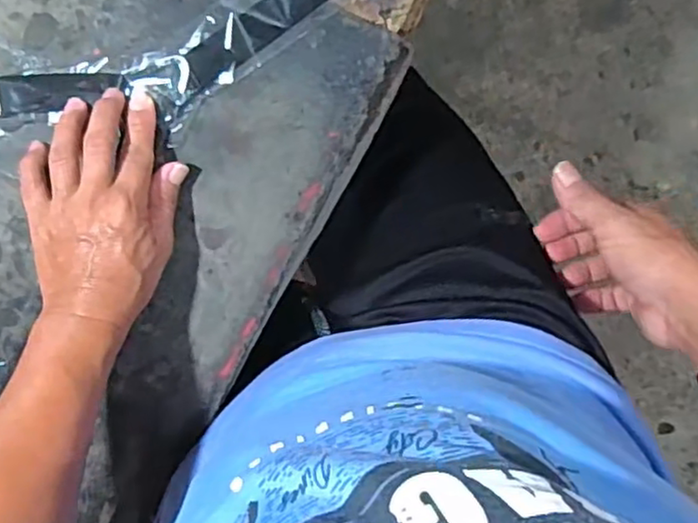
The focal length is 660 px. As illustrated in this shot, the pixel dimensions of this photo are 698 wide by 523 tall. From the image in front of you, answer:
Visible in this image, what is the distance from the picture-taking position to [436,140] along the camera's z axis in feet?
1.941

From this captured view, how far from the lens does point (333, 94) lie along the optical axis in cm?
44.9

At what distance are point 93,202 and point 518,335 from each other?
285mm

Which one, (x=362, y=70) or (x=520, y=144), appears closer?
(x=362, y=70)

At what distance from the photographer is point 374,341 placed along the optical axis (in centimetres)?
44.4

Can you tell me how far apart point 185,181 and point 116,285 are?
9.3 centimetres

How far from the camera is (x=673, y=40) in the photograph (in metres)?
1.280

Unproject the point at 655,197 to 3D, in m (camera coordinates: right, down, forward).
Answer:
(0.533, -0.120, 1.345)

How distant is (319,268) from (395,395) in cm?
26.1

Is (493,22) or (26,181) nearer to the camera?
(26,181)

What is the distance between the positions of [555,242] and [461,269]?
83mm

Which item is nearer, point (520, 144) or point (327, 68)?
point (327, 68)

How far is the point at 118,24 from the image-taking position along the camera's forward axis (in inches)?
16.55

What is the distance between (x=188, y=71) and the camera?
0.432 m

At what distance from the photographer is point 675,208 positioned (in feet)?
4.491

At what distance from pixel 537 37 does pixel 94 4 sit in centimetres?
97.8

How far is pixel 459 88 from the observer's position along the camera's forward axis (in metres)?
1.233

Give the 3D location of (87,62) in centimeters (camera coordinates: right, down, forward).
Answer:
(-17.7, -13.6, 42.1)

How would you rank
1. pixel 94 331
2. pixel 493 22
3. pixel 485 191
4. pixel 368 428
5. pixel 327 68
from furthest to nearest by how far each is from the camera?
pixel 493 22 → pixel 485 191 → pixel 327 68 → pixel 94 331 → pixel 368 428

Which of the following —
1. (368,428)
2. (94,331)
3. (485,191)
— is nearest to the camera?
(368,428)

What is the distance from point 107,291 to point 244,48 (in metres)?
0.184

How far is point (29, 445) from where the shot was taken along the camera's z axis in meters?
0.331

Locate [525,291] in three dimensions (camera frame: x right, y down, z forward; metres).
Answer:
(0.113, 0.019, 0.485)
